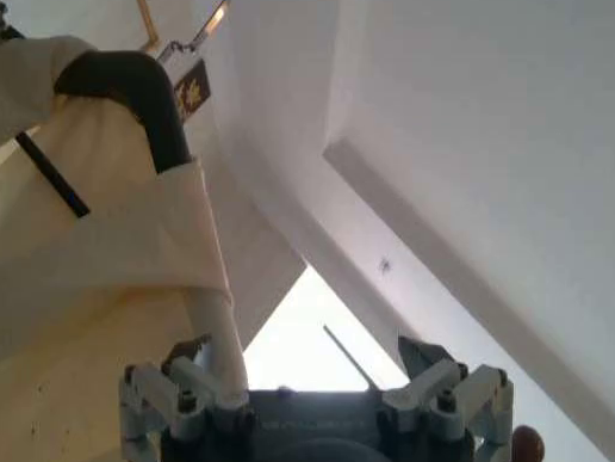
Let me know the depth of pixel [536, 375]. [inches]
Close to 95.5 in.

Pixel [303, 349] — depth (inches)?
177.0 in from the camera.

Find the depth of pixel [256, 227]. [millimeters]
Close to 3821 mm.

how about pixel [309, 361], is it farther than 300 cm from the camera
Yes

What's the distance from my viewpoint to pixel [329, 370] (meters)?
I'd say 4.529 m.

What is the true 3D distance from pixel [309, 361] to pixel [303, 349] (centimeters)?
Estimated: 12.1 cm.

